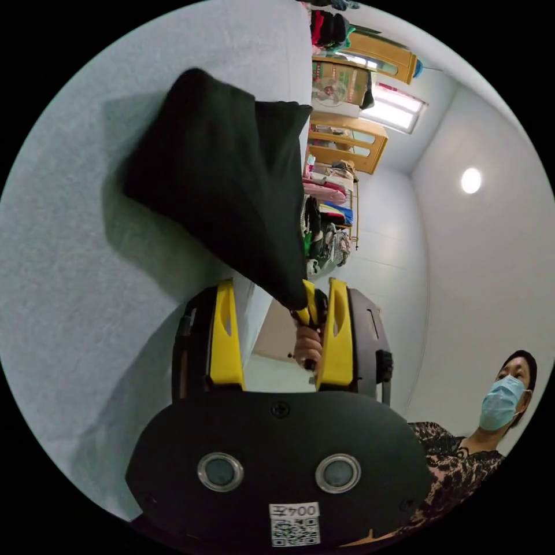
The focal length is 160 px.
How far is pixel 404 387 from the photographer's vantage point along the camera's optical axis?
7.452ft

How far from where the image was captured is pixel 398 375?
2.346 meters

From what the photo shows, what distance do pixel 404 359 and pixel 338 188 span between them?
3.498 m

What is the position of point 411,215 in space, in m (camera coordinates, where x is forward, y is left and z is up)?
(2.953, -3.149, 1.650)

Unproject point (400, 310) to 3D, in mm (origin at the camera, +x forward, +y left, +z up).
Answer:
(2609, -2324, -515)

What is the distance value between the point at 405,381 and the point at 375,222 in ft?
11.148

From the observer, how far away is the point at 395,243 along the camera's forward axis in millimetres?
2906

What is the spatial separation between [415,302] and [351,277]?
150.8 centimetres

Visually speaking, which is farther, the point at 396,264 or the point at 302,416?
the point at 396,264

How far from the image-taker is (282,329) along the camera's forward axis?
9.260 feet

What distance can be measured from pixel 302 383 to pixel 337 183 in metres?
3.705

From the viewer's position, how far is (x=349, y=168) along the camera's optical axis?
8.437ft

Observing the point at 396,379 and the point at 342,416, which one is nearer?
the point at 342,416

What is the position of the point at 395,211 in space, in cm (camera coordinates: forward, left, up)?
(301.1, -266.5, 167.4)

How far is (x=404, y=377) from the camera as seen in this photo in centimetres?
231.6

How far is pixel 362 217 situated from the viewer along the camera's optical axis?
3082 millimetres

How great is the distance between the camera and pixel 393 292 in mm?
2707

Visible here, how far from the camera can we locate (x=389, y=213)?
3026 millimetres

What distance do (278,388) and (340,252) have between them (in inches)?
101.72

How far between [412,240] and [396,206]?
0.905m

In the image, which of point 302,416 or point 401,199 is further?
point 401,199
